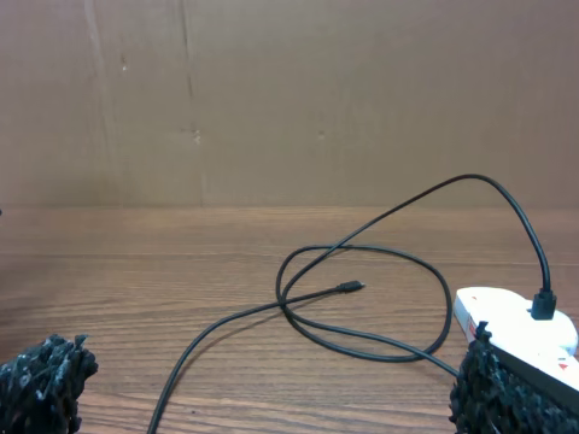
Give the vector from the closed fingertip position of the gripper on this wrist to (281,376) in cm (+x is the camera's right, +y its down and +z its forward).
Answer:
(-0.3, 9.9, 23.1)

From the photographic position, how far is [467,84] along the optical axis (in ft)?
1.830

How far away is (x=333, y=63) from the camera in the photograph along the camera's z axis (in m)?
0.555

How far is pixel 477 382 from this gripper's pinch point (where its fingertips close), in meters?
0.047

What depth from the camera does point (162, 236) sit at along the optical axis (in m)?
0.553

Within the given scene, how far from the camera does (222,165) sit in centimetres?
62.4

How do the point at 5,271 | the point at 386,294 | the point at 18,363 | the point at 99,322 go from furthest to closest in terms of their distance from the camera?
1. the point at 5,271
2. the point at 386,294
3. the point at 99,322
4. the point at 18,363

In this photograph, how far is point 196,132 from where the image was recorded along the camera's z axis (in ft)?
1.981

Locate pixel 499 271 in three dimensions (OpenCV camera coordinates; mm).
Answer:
(243, 63, 460)

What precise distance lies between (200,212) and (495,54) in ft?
1.578

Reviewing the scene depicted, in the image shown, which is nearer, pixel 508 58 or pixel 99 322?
pixel 99 322

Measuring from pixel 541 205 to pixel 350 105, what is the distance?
1.116 feet

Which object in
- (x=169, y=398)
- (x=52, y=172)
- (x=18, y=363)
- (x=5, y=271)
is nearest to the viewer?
(x=18, y=363)

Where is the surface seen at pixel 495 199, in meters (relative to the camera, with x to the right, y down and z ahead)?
(0.322, -0.028, 0.624)

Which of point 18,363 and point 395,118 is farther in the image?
point 395,118

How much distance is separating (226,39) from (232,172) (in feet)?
0.649

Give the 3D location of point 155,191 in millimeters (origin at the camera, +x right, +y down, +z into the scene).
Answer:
(-226, -44, 648)

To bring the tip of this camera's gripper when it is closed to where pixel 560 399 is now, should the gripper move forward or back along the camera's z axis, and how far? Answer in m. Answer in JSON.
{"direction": "back", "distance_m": 0.028}

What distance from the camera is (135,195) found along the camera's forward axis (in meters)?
0.654

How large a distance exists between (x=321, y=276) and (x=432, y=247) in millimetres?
159

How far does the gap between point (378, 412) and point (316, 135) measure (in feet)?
1.336

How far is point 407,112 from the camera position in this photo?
577 mm

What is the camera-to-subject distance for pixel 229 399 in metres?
0.305

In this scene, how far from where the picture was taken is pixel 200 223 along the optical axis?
0.587 meters

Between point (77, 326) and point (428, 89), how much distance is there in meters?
0.535

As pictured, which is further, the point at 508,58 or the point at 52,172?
the point at 52,172

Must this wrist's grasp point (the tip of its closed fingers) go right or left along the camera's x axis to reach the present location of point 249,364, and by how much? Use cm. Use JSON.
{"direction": "left", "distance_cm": 3.1}
